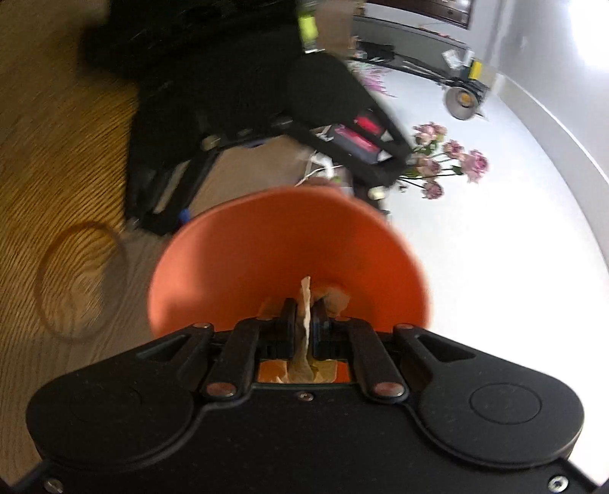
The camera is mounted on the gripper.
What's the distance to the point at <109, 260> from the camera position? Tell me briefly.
Depth: 14.5cm.
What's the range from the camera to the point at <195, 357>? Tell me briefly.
Its depth is about 7.3cm.
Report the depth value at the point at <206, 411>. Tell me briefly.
The point at <206, 411> sits about 4.7cm away.
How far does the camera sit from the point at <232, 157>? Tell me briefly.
The depth is 30.1cm.
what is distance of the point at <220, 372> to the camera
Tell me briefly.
It's 6.3cm away.
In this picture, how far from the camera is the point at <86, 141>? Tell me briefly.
Estimated at 10.6cm.
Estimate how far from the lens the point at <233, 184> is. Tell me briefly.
It's about 31.9cm away.
